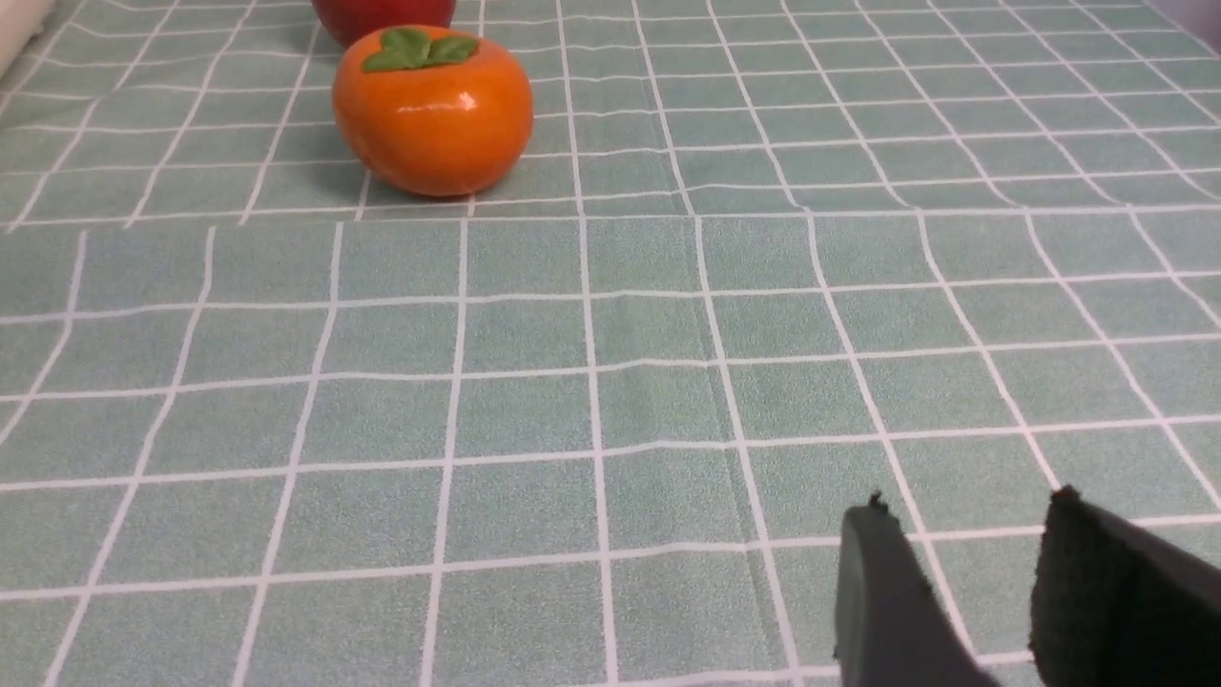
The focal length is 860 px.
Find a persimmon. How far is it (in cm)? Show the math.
Position in the image: (431, 110)
Opposite edges: (340, 63), (521, 152)
Size in pixels = sqrt((521 - 340)^2 + (152 - 63)^2) = 202 px
Real size ≈ 8.2 cm
Distance = focal length * real size / size in pixels = 860 * 8.2 / 202 = 34.9 cm
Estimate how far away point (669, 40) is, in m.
0.52
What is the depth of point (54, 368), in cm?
30.8
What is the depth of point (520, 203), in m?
0.39
